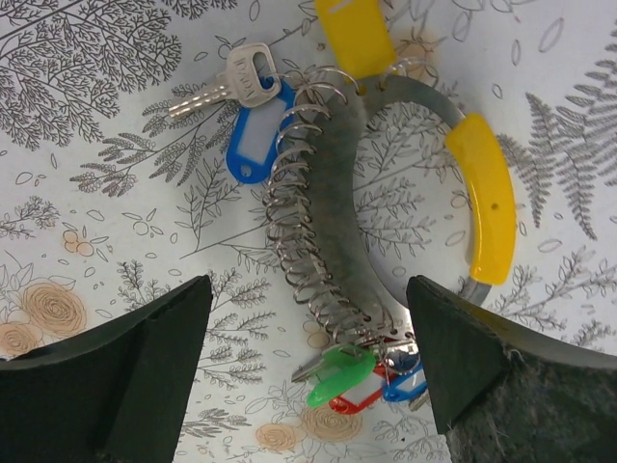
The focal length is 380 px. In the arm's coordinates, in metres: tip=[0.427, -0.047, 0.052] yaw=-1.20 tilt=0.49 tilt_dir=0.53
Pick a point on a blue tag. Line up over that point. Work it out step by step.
Blue tag: pixel (252, 151)
Where the gripper would land: (317, 245)
Offset right in the picture ≈ -0.029 m
Offset up in the picture ≈ 0.044 m
Picture right, in the arm's axes = (cos(yaw), sin(yaw)) = (cos(-1.20), sin(-1.20)) = (0.362, -0.932)
Picture up, in the arm's axes = (-sin(yaw), cos(yaw)) = (0.932, 0.362)
Move = offset right × picture right + offset up × picture up = -0.029 × (0.362, -0.932) + 0.044 × (0.932, 0.362) = (0.031, 0.043) m
Target = tip + move = (0.427, -0.047) + (0.031, 0.043) = (0.458, -0.004) m
Length of the move = √(0.031² + 0.043²) = 0.053 m
Lined up to begin with (within 0.02 m)? 0.053 ≥ 0.02, so no
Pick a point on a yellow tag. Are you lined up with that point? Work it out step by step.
Yellow tag: pixel (354, 26)
Where the gripper would land: (317, 245)
Offset right in the picture ≈ 0.015 m
Offset up in the picture ≈ 0.093 m
Picture right, in the arm's axes = (cos(yaw), sin(yaw)) = (cos(-1.20), sin(-1.20)) = (0.362, -0.932)
Picture up, in the arm's axes = (-sin(yaw), cos(yaw)) = (0.932, 0.362)
Move = offset right × picture right + offset up × picture up = 0.015 × (0.362, -0.932) + 0.093 × (0.932, 0.362) = (0.092, 0.020) m
Target = tip + move = (0.427, -0.047) + (0.092, 0.020) = (0.519, -0.027) m
Length of the move = √(0.092² + 0.020²) = 0.094 m
Lined up (within 0.02 m)? 0.094 ≥ 0.02, so no
